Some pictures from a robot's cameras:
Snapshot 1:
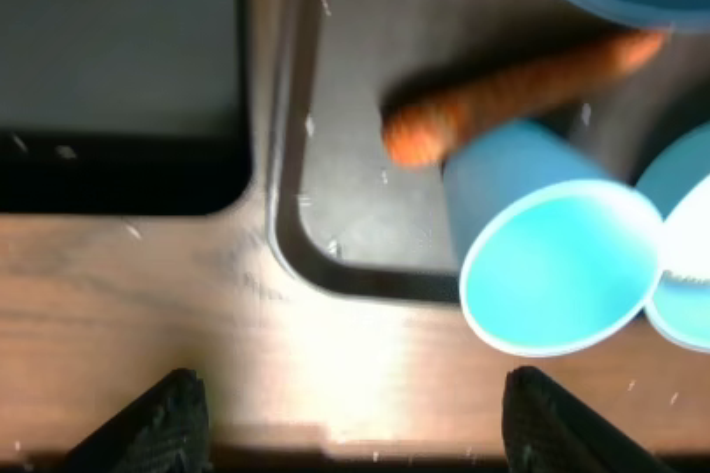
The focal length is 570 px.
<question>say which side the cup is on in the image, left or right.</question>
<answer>right</answer>
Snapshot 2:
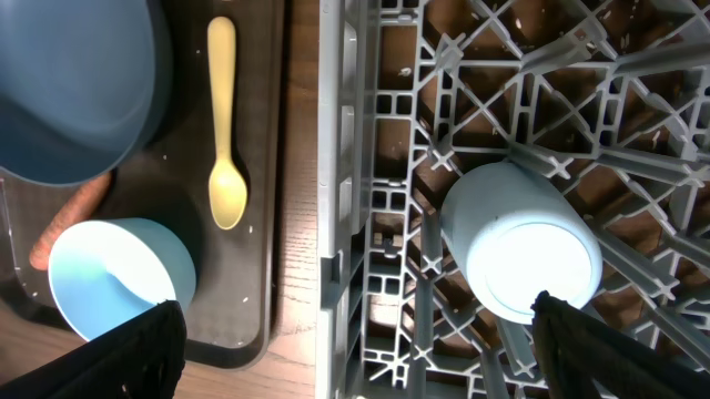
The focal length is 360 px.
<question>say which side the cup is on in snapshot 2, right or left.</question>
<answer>left</answer>
